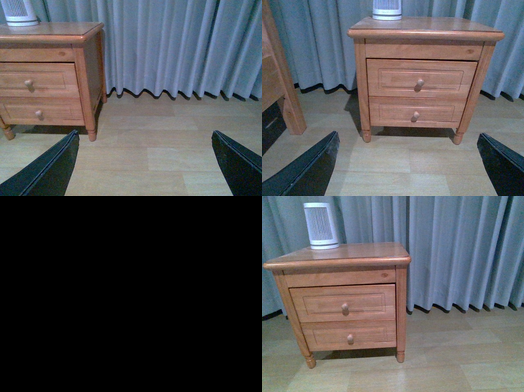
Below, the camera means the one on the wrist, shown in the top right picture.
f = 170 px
Q1. What's the distance to the plain wooden furniture leg located at x=283, y=83 from the camera position?
A1. 64.8 centimeters.

Q2. Say the depth of the surface at x=468, y=39.
A2. 51.5 centimeters.

Q3. Distance of the surface at x=371, y=134 from the lens?
A3. 82.2 centimeters.

Q4. The surface at x=361, y=42 vs the surface at x=282, y=93, which is nearer the lens?
A4. The surface at x=361, y=42.

Q5. I need to know: is the surface at x=458, y=42 nearer the camera than the surface at x=330, y=47 is?
A5. Yep.

Q6. Tell me the distance from the viewpoint to the surface at x=327, y=90.
A6. 109.0 centimeters.

Q7. If you measured straight from the surface at x=330, y=47 to the plain wooden furniture leg located at x=283, y=83 with a ruler, what would you get?
A7. 40.8 centimeters.

